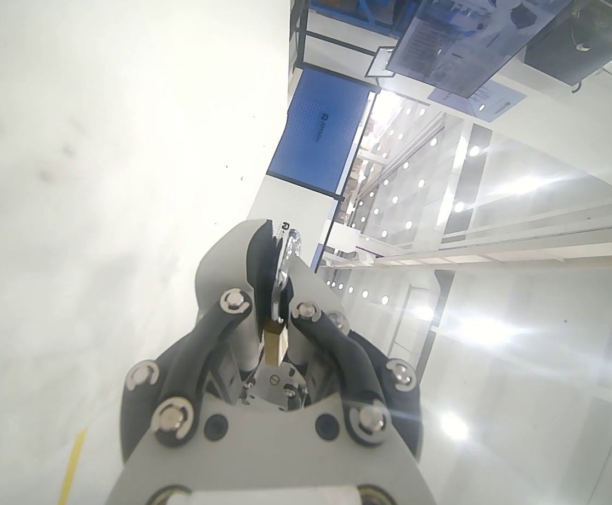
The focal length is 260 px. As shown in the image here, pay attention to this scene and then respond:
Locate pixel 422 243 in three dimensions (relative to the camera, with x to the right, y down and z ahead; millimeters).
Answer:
(2955, -232, 6935)

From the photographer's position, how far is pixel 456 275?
6.10 metres

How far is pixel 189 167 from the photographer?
10.21 inches

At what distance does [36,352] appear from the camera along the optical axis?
0.466 ft

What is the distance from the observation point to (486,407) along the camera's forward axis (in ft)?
14.69

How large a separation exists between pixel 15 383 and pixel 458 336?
6362mm

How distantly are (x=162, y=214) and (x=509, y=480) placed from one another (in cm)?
577.7

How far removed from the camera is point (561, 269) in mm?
4455

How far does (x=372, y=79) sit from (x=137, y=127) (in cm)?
391.8

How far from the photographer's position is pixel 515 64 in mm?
2797

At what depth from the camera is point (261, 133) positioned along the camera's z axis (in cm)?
48.3

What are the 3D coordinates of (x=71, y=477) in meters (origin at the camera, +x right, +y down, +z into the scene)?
(-0.261, 0.256, 0.247)

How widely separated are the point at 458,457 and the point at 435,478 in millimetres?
661

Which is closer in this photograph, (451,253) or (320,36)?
(320,36)

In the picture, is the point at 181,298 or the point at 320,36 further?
the point at 320,36

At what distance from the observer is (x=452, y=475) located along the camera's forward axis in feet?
14.89

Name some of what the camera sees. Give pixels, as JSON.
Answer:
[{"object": "lock", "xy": [275, 344]}]

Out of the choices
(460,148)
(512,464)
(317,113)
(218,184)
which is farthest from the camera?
(460,148)
